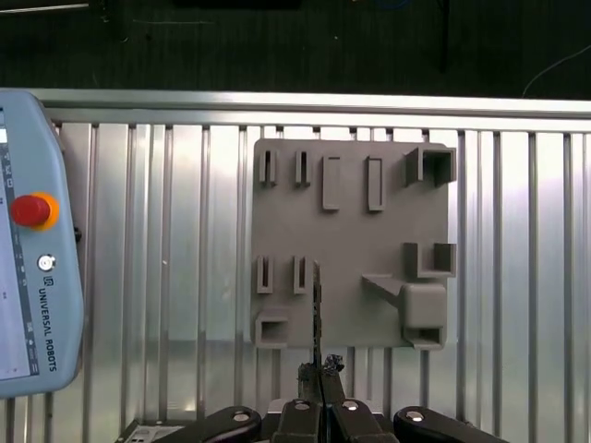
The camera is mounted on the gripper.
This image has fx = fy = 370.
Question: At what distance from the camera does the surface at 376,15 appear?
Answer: 1.226 m

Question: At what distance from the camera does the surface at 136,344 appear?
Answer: 0.384 m

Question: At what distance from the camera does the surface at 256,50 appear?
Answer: 1.205 m

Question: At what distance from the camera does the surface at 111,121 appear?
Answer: 0.389 m

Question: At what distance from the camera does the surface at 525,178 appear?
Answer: 0.398 m

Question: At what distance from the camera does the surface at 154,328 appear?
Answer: 0.385 m

